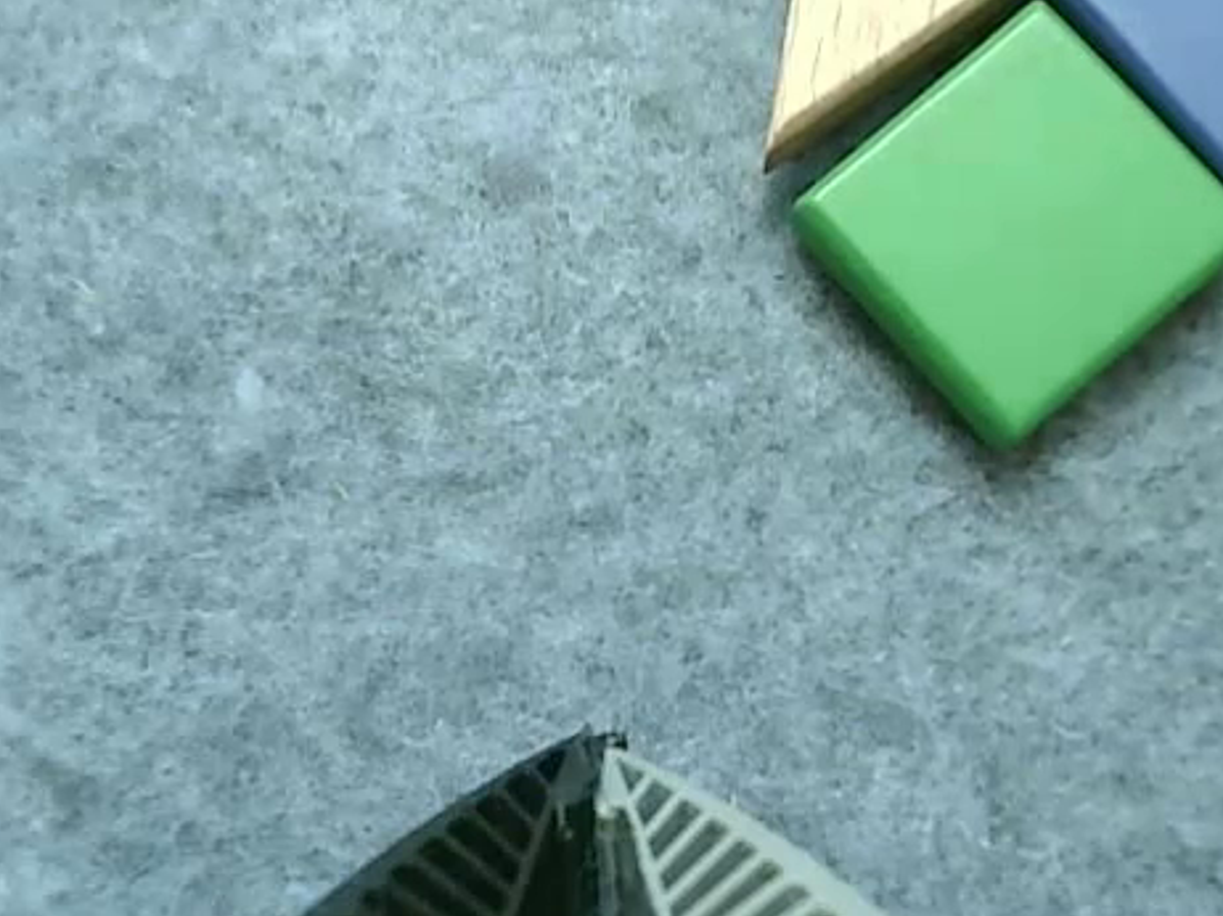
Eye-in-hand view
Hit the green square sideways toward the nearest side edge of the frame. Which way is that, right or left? Right
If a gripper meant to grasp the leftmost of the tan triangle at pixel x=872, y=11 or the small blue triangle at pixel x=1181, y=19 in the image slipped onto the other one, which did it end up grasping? The small blue triangle
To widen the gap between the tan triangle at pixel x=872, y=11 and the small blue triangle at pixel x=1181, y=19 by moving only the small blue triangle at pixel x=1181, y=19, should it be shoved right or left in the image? Right
